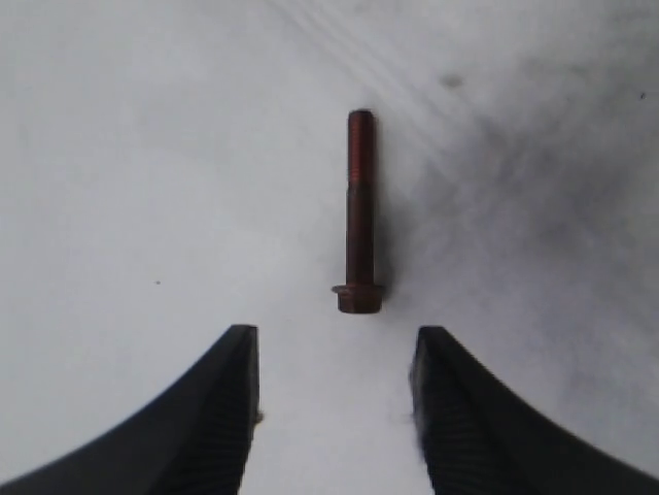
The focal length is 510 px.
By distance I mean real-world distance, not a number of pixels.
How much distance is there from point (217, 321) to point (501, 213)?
0.406 feet

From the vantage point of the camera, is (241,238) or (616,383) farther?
(241,238)

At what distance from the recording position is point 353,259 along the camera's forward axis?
7.20 inches

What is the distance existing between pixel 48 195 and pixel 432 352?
0.229 metres

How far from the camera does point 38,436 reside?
26.1 centimetres

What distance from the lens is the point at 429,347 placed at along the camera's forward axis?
0.104 metres

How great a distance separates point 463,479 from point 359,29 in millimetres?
159

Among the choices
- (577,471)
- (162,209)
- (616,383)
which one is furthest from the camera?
(162,209)

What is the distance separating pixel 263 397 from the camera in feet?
0.684

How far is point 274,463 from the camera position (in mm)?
206

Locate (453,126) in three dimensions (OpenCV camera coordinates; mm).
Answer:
(43, -35, 178)

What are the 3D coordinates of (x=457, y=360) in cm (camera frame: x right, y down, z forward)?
(2.4, 2.6, 9.8)

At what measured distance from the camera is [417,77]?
18.4 cm

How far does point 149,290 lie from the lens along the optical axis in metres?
0.233

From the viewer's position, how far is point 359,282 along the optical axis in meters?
0.182

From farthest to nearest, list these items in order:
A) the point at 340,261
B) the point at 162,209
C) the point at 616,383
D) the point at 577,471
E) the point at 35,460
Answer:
1. the point at 35,460
2. the point at 162,209
3. the point at 340,261
4. the point at 616,383
5. the point at 577,471

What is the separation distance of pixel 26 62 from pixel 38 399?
173mm

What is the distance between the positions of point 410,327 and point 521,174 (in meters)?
0.065

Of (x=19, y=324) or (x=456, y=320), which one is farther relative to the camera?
(x=19, y=324)

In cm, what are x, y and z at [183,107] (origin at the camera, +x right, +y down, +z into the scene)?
(-6.5, -5.2, 22.6)

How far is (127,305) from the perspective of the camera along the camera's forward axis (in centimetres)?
23.8

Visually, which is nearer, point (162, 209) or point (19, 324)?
point (162, 209)

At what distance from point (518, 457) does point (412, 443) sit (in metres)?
0.125
